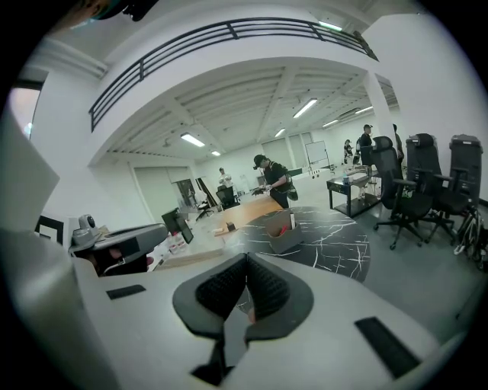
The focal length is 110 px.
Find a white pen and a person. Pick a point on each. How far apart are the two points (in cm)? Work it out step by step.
White pen: at (293, 220), depth ≈ 56.3 cm
Person: at (274, 180), depth ≈ 204.0 cm
Difference across the image ≈ 47.7 cm
Depth difference = 204.0 - 56.3 = 147.7 cm
Total distance = √(difference across the image² + depth difference²) = √(47.7² + 147.7²) = 155.2 cm
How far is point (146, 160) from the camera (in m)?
2.759
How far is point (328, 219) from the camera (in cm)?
62.2
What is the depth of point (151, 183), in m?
3.099
